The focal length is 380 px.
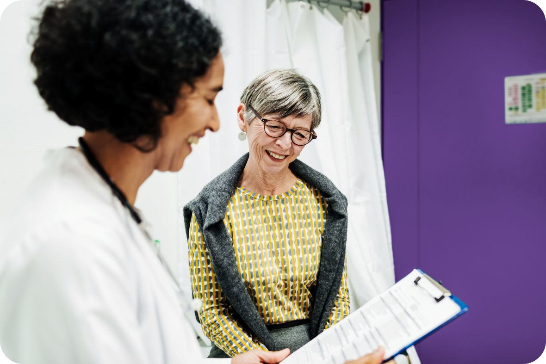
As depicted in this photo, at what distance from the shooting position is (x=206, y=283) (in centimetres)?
111

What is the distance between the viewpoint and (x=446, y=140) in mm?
1937

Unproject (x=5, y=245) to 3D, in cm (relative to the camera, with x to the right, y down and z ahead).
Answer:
(-34, 8, 48)

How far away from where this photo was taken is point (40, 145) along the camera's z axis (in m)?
1.18

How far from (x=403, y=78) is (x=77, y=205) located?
1918mm

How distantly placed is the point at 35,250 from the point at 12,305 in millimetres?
88

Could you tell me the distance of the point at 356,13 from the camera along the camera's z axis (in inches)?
78.4

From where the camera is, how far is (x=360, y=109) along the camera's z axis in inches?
78.4

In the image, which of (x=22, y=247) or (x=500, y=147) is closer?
(x=22, y=247)

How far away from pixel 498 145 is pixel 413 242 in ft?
2.14

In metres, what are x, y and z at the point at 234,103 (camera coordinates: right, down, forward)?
(-0.16, -0.33, 1.58)

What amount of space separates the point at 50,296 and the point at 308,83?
887 mm

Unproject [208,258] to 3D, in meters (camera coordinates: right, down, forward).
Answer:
(-0.19, 0.23, 1.12)

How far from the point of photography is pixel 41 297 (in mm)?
448

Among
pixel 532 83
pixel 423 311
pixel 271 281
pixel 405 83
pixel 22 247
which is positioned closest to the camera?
pixel 22 247

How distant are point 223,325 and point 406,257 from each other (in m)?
1.34

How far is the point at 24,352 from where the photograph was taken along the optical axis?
0.48 m

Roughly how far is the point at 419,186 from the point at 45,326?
1920 millimetres

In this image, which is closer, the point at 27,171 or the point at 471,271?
the point at 27,171

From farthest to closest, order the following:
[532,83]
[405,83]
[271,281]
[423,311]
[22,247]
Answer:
[405,83]
[532,83]
[271,281]
[423,311]
[22,247]

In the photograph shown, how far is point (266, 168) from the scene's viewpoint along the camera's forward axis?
1149 mm

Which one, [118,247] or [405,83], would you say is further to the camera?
[405,83]

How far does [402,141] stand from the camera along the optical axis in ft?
6.84
